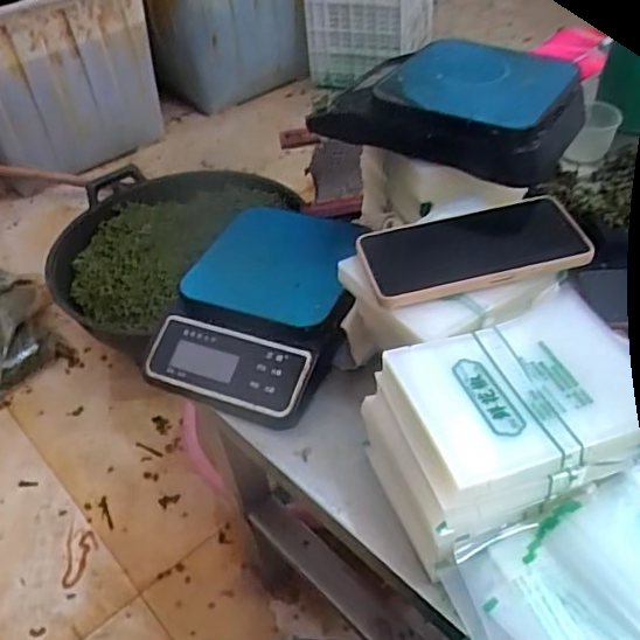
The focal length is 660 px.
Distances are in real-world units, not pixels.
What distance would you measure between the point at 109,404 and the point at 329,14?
150.6 centimetres

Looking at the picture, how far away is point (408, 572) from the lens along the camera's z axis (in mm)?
441

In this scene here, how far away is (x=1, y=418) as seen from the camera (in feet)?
3.93

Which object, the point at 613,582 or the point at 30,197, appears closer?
the point at 613,582

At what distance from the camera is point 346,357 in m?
0.58

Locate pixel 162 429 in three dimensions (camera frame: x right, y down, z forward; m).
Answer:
(-0.274, 0.190, 1.149)

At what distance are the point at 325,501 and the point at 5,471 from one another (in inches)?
32.27

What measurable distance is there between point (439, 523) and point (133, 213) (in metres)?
1.14

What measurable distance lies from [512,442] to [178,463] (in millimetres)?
803

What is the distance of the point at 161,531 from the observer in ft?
3.25

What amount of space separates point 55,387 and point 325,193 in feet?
2.07

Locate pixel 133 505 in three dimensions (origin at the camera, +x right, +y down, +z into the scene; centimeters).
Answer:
(-29.3, 29.1, 103.6)

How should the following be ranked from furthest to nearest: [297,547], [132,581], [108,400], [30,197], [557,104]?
[30,197] → [108,400] → [132,581] → [297,547] → [557,104]

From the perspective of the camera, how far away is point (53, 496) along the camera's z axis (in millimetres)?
1057

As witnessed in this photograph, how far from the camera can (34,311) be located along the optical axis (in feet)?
4.51

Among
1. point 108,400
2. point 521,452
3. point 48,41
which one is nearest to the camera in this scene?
point 521,452

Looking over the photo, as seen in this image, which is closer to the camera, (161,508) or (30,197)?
(161,508)

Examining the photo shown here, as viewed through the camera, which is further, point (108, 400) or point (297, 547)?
point (108, 400)

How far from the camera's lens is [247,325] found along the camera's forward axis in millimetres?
569

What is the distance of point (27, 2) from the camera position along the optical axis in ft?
5.15

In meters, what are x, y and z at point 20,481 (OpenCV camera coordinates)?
(-0.489, 0.264, 1.075)

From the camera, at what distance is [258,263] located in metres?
0.66

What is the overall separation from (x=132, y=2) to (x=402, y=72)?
4.564 feet
